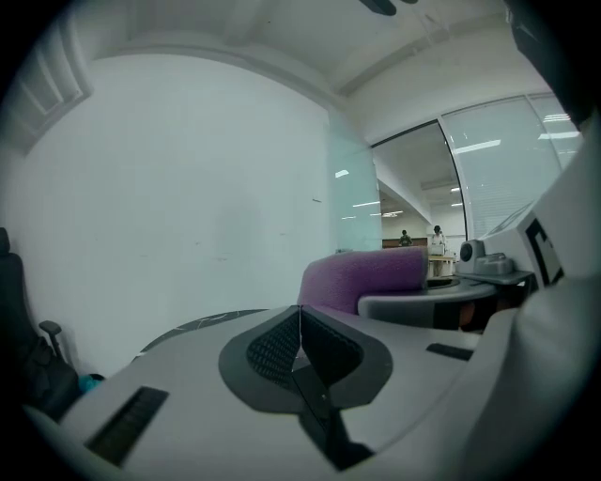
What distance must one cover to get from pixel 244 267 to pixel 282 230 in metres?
0.312

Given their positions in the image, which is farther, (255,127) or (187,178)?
(255,127)

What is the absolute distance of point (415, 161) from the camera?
1.941 m

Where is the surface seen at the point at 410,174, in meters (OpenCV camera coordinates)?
(2.380, -1.382, 2.423)

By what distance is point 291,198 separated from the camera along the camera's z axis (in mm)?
925

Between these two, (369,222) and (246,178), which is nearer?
(246,178)

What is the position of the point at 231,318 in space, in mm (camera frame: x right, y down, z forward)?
(-331, 387, 598)

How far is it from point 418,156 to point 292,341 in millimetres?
3030

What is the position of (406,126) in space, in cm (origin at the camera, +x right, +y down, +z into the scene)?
(126.0, -133.3, 117.2)

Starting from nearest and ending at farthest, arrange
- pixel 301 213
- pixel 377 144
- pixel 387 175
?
pixel 301 213, pixel 377 144, pixel 387 175

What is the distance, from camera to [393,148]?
1785 mm

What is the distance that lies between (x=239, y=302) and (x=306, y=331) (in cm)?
73.3

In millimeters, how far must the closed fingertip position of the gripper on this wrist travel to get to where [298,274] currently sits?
811

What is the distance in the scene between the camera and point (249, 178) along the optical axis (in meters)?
0.767

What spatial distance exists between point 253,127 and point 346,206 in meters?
0.954

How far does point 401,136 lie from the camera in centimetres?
129.7

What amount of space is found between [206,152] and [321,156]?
870mm

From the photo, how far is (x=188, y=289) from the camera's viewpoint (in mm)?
556

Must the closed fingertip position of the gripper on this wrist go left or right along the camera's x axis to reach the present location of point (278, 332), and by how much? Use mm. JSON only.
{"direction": "left", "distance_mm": 21}

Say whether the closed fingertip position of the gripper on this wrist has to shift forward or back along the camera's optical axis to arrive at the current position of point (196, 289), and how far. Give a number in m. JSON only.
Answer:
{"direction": "forward", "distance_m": 0.469}

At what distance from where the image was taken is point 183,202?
0.569m

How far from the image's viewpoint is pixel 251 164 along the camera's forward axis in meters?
0.773

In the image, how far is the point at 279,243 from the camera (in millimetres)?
854

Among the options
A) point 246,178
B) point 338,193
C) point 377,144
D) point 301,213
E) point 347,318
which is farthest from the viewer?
point 377,144

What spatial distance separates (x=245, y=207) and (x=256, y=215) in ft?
0.261

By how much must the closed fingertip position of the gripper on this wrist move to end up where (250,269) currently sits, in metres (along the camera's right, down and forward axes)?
(-0.279, 0.114, 0.634)
